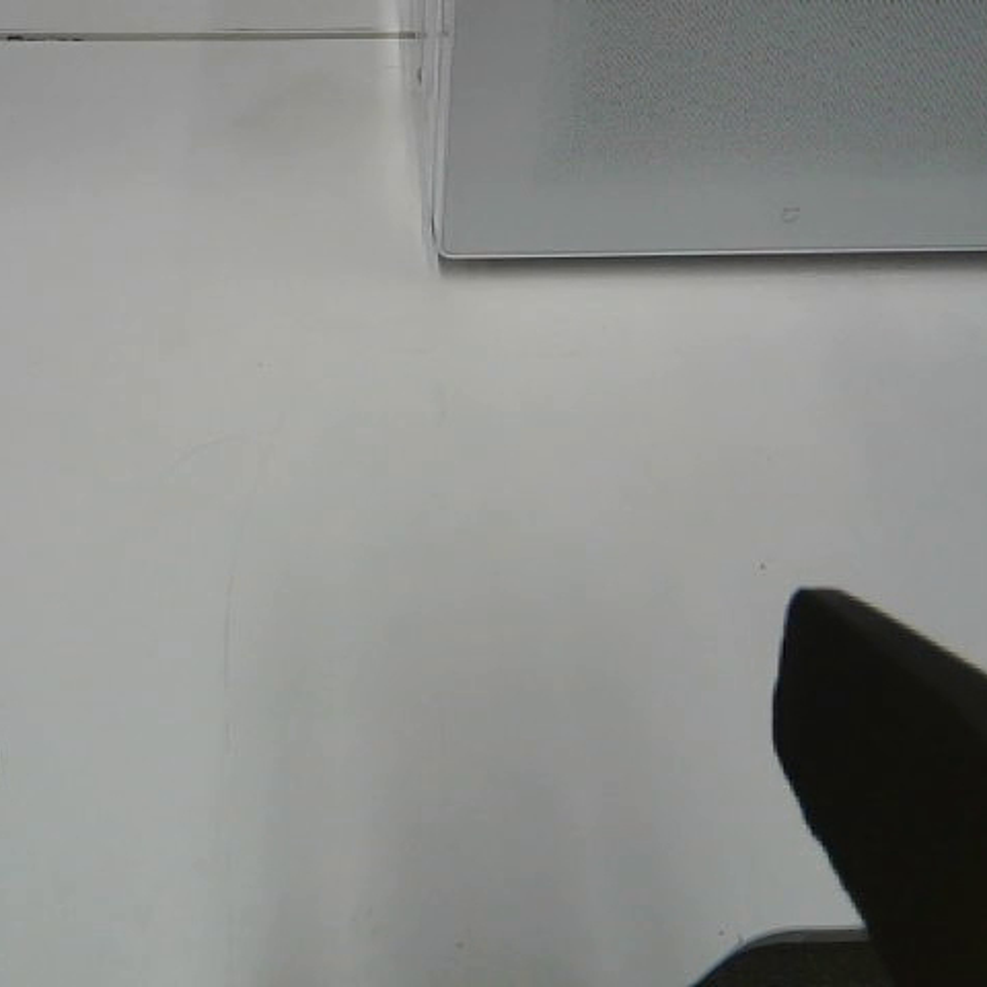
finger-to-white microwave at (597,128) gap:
41.2 centimetres
